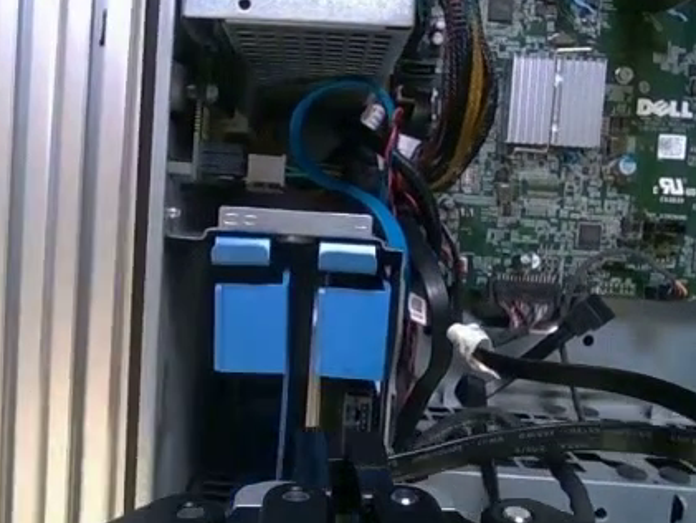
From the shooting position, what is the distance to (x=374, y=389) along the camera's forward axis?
7.75 inches

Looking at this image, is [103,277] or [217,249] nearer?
[217,249]

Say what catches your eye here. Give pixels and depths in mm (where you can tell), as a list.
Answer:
- blue cable (341,131)
- green motherboard (614,148): 322 mm

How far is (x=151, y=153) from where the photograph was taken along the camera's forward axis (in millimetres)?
170

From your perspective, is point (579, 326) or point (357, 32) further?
point (579, 326)

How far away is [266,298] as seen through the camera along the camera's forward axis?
0.188 m

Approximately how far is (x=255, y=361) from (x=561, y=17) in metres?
0.233

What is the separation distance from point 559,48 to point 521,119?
0.037m

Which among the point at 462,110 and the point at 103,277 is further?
the point at 103,277

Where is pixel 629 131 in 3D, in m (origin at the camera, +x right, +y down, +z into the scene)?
(0.134, -0.062, 0.325)

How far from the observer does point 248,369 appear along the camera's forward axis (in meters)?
0.188

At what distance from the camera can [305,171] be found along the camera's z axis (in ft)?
0.814

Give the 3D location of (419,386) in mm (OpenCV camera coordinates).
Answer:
(25, 45, 238)

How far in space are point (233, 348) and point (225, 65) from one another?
91mm

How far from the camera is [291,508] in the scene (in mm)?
112

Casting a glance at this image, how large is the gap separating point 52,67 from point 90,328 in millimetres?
141

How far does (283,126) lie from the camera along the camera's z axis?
26.6 centimetres

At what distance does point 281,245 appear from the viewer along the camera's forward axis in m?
0.193
